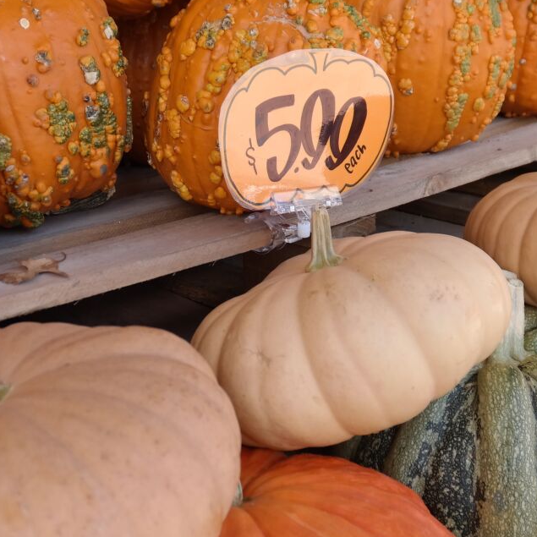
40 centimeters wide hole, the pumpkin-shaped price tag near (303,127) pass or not Yep.
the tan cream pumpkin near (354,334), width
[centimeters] 24.8 centimeters.
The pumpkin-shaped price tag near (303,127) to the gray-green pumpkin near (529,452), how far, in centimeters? 36.6 centimeters.
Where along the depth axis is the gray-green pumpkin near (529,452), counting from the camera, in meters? 1.127 meters.
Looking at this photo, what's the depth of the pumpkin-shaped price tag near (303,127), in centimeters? 116.7 centimeters.
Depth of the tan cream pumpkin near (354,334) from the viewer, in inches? 38.9 inches.
